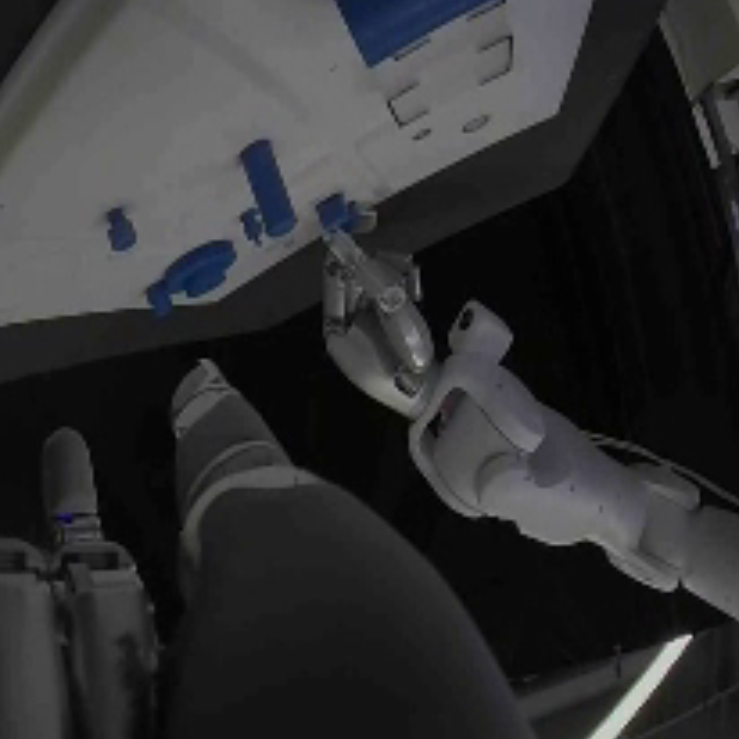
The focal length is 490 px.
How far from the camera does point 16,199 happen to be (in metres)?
0.152

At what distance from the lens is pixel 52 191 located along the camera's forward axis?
16.5 cm

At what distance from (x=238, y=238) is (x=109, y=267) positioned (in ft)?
0.401

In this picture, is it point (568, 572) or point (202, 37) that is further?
point (568, 572)

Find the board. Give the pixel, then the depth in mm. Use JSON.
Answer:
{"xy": [231, 80], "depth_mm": 180}

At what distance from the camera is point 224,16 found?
0.525 feet

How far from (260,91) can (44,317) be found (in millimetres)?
221

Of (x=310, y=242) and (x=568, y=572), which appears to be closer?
(x=310, y=242)

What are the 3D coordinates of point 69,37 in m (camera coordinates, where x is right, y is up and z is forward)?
(-0.081, 0.090, 0.123)

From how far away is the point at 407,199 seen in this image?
0.533 m

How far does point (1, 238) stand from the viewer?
164 mm

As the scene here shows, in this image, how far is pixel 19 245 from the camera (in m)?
0.203

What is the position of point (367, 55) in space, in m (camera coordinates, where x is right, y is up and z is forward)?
(0.005, 0.092, 0.174)

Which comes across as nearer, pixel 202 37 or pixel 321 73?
pixel 202 37

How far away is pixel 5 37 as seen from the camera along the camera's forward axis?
11.6 centimetres

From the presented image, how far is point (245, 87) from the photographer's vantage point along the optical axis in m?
0.189

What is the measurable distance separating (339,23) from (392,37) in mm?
46

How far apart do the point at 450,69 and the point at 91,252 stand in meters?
0.218
